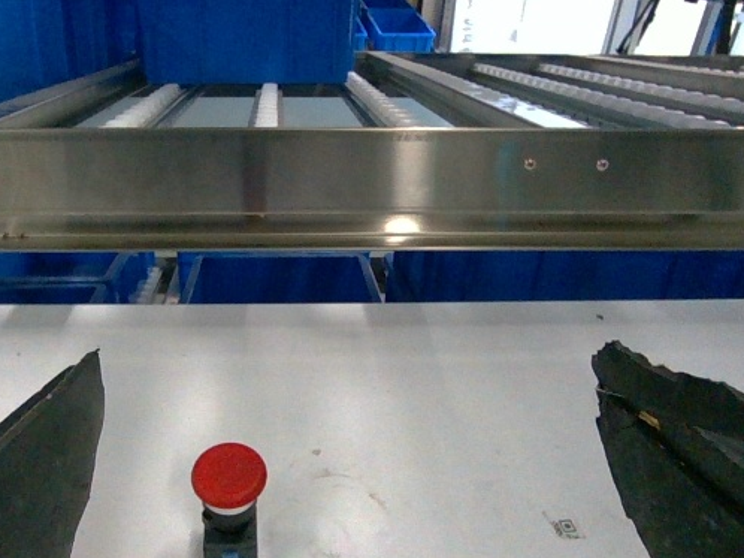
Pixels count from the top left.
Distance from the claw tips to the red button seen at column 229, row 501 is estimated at 0.22m.
